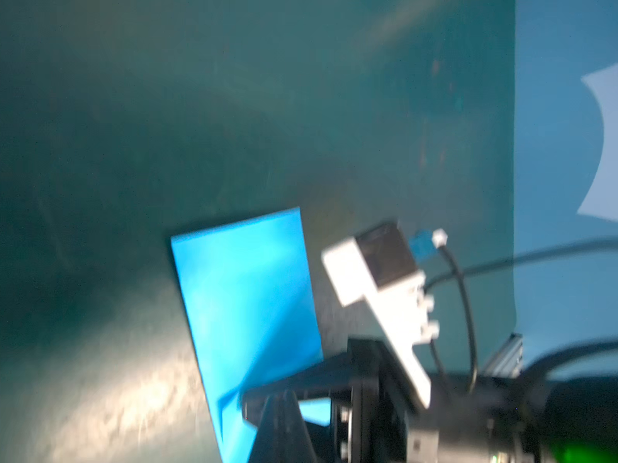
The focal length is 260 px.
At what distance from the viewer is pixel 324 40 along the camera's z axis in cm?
21.6

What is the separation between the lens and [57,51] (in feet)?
0.356

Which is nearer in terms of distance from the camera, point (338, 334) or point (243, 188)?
point (243, 188)

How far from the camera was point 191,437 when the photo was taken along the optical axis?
0.147 meters

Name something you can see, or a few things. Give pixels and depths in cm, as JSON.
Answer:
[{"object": "paper", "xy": [247, 288], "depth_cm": 16.8}]

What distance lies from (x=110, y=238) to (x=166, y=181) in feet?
0.131

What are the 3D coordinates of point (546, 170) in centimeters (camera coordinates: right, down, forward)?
(42.6, -10.3, 53.0)

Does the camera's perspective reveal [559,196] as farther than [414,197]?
Yes

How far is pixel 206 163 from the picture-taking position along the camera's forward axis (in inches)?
6.01

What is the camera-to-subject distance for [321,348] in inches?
8.60

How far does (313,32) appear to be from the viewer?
20.8 centimetres

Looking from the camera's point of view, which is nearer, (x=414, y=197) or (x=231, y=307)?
(x=231, y=307)

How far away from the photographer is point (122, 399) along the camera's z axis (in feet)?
0.403

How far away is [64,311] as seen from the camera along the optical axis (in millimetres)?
108

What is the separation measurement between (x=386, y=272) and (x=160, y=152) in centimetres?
13.6

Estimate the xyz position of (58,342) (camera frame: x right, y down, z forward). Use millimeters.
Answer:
(-117, 49, 106)

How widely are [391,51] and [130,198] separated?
272mm

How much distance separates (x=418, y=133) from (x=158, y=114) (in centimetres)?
27.3
